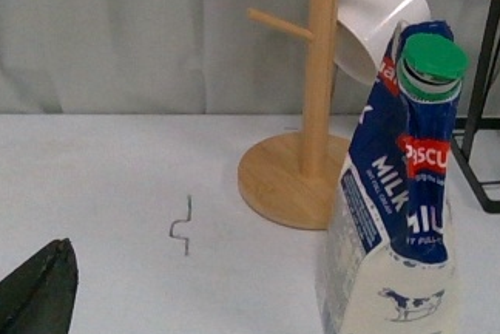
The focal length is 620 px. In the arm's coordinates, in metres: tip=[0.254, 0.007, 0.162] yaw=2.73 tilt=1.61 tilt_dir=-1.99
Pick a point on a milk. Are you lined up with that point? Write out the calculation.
Milk: pixel (392, 231)
Going straight down, the gripper lands: below the picture
Offset right in the picture ≈ 0.064 m
Offset up in the picture ≈ 0.170 m
Picture right, in the arm's axes = (cos(yaw), sin(yaw)) = (cos(2.73), sin(2.73)) = (-0.916, 0.400)
Picture up, in the arm's axes = (-sin(yaw), cos(yaw)) = (-0.400, -0.916)
Move = offset right × picture right + offset up × picture up = 0.064 × (-0.916, 0.400) + 0.170 × (-0.400, -0.916) = (-0.127, -0.130) m
New position = tip + move = (0.254, 0.007) + (-0.127, -0.130) = (0.127, -0.123) m
Distance to move = √((-0.127)² + (-0.130)²) = 0.182 m
Lined up (within 0.02 m)? 0.182 ≥ 0.02, so no
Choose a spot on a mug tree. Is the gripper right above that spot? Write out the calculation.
Mug tree: pixel (315, 45)
Going straight down, the gripper lands: below the picture
Offset right in the picture ≈ 0.038 m
Offset up in the picture ≈ 0.347 m
Picture right, in the arm's axes = (cos(yaw), sin(yaw)) = (cos(2.73), sin(2.73)) = (-0.916, 0.400)
Picture up, in the arm's axes = (-sin(yaw), cos(yaw)) = (-0.400, -0.916)
Move = offset right × picture right + offset up × picture up = 0.038 × (-0.916, 0.400) + 0.347 × (-0.400, -0.916) = (-0.174, -0.303) m
New position = tip + move = (0.254, 0.007) + (-0.174, -0.303) = (0.080, -0.296) m
Distance to move = √((-0.174)² + (-0.303)²) = 0.349 m
Lined up (within 0.02 m)? 0.349 ≥ 0.02, so no
